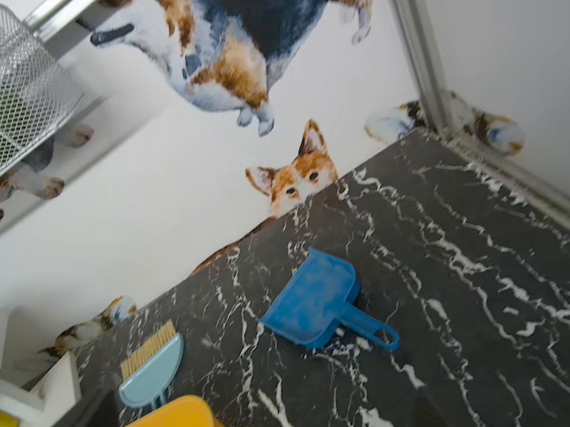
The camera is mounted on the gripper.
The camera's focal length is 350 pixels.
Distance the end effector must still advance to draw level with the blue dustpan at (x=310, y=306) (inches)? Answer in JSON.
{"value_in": 11.7}
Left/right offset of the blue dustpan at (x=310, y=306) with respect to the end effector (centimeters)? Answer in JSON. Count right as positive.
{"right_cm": 6.0}
